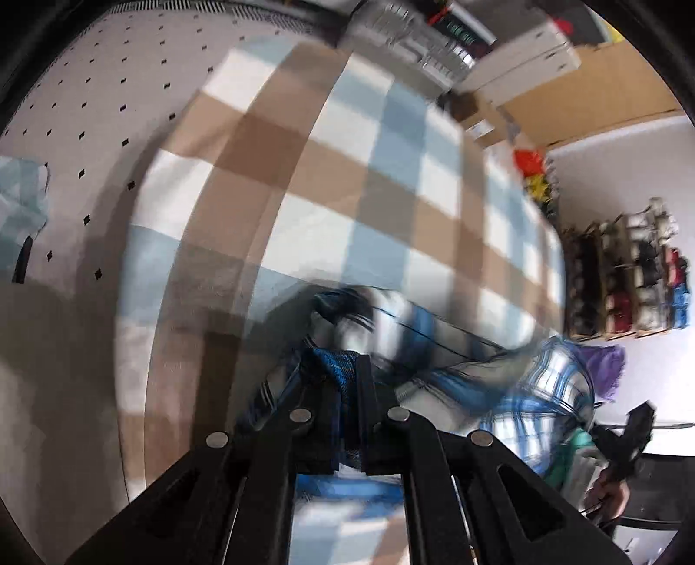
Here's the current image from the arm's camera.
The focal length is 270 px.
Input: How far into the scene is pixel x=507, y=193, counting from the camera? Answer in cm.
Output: ~31.2cm
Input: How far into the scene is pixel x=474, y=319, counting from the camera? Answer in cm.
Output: ~24.9cm
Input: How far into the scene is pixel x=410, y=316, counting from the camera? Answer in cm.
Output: ~18.3cm
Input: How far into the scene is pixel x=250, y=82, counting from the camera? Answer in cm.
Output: ~15.3cm
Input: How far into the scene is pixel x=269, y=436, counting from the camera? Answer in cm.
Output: ~6.5cm
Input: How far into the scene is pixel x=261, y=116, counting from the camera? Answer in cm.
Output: ~15.9cm
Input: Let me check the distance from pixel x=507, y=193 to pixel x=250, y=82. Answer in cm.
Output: ~34.5cm
